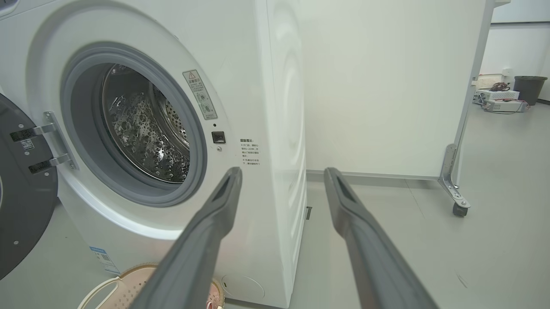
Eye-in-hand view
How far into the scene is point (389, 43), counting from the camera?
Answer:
roughly 71.8 cm
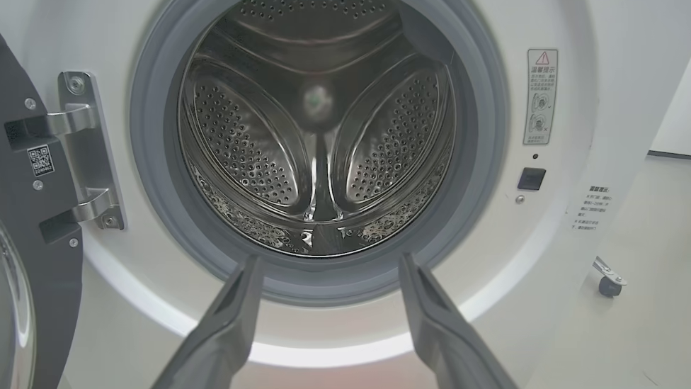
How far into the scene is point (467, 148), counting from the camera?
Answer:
roughly 31.2 cm
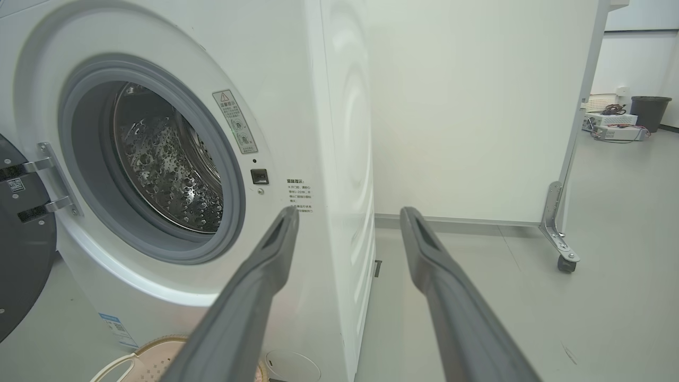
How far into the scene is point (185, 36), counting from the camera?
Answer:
roughly 28.0 cm
